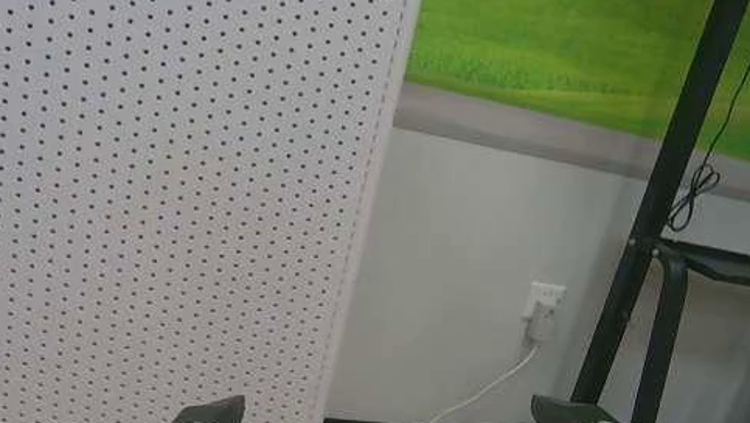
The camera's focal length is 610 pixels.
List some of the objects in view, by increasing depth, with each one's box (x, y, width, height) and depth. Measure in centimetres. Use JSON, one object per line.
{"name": "white plug", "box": [523, 281, 44, 63], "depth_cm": 131.6}
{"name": "white wall socket", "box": [522, 281, 45, 38], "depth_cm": 132.0}

